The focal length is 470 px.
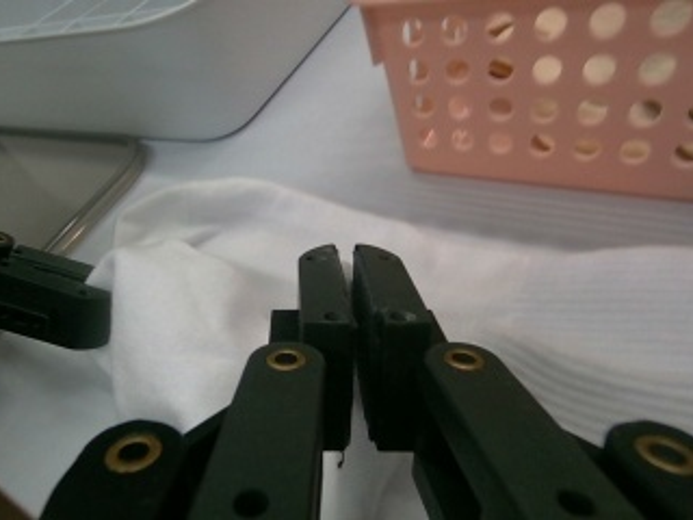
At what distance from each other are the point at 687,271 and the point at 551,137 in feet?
0.205

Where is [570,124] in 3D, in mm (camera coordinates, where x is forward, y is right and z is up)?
(172, 78, 48)

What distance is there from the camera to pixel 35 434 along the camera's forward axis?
172 millimetres

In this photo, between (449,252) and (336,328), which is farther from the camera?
(449,252)

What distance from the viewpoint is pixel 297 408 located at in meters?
0.061

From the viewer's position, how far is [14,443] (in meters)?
0.171

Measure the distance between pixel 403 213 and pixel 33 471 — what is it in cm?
17.5

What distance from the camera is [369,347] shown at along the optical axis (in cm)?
8.4

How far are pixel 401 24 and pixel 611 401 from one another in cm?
13.4

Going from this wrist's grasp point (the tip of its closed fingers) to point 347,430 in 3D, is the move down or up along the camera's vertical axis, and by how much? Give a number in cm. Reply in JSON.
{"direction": "down", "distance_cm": 2.3}

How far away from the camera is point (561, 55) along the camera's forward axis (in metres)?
0.154

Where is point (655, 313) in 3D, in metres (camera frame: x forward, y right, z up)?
(0.153, 0.095, -0.016)

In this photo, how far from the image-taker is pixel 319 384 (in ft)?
0.217

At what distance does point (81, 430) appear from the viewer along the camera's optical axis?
168 mm

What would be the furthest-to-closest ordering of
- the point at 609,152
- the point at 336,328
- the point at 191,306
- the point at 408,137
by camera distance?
the point at 408,137 > the point at 609,152 > the point at 191,306 > the point at 336,328

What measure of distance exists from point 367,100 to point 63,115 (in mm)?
220

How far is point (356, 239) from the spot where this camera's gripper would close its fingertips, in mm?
88

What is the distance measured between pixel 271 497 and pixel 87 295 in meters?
0.136

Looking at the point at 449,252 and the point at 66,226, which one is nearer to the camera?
the point at 449,252

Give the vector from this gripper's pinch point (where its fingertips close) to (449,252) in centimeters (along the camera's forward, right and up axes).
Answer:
(7.3, 4.0, 0.9)

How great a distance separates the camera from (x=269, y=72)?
29.4 centimetres

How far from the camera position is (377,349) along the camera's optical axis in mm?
80

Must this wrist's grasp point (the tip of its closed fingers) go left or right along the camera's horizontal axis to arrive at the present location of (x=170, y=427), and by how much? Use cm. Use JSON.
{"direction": "left", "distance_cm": 2.2}

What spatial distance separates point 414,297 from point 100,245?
21.2 centimetres

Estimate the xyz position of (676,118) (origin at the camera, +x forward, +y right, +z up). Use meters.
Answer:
(0.156, 0.103, 0.045)

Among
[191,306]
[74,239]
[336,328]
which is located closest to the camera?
[336,328]

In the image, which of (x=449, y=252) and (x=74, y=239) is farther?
(x=74, y=239)
